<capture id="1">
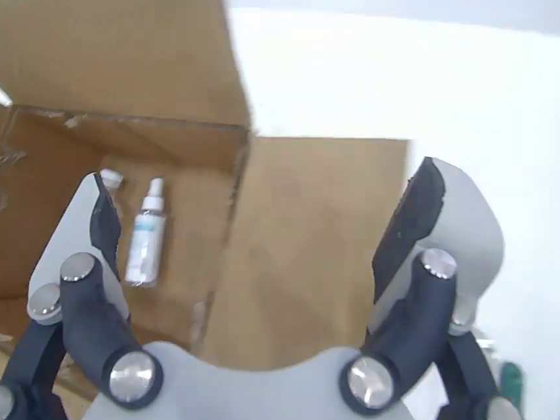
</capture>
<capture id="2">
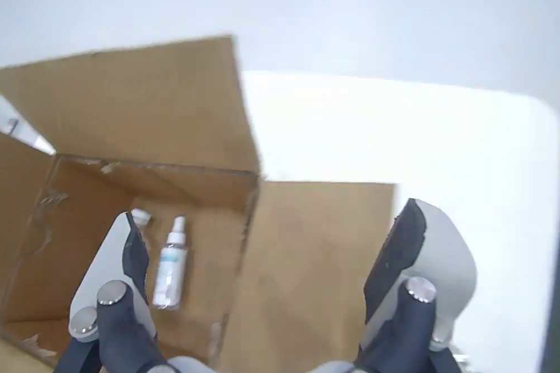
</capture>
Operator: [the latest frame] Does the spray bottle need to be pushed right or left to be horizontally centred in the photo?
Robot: right
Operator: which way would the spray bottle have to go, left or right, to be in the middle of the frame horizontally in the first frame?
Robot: right
